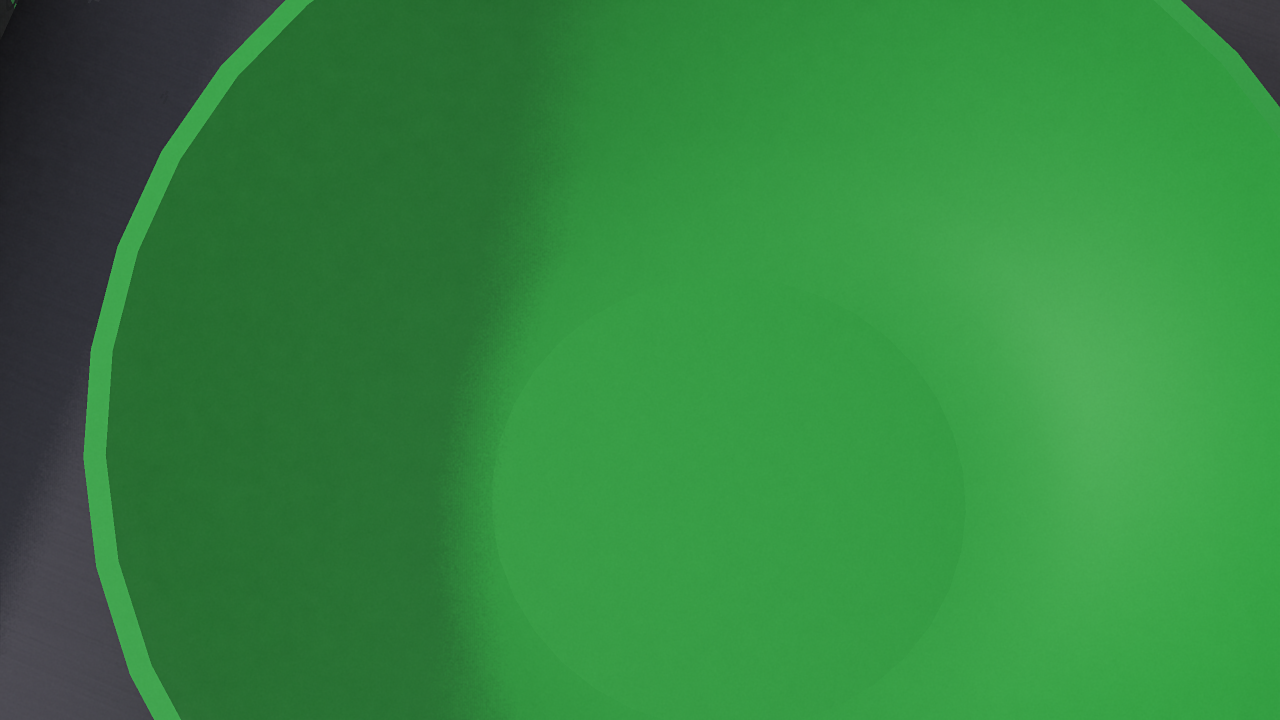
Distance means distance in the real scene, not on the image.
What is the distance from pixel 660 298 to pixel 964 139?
0.054m

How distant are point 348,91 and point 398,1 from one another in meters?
0.015

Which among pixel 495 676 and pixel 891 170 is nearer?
pixel 495 676

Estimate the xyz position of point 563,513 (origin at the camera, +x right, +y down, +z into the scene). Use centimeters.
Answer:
(-1.2, 2.4, 36.8)

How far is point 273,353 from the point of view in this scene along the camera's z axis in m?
0.358

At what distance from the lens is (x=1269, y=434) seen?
34.5 cm

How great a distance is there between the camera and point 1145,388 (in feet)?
1.189

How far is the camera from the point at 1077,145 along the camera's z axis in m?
0.367

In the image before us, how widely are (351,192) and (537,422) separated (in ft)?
0.150

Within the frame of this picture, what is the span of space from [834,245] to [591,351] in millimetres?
43

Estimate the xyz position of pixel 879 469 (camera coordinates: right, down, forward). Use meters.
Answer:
(0.037, 0.017, 0.370)

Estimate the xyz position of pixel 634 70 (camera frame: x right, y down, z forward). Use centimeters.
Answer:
(-0.1, -4.6, 37.9)

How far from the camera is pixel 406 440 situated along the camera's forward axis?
1.211 feet

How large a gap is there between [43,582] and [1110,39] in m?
0.182

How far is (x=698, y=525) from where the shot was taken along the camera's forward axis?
0.367 metres

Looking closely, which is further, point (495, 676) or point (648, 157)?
point (648, 157)

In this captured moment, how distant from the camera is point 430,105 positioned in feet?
1.212

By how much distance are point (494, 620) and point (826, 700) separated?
0.168 ft

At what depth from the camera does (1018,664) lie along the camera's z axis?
1.171ft

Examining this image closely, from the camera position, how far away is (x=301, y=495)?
35.6 cm

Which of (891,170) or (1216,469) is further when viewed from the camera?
(891,170)
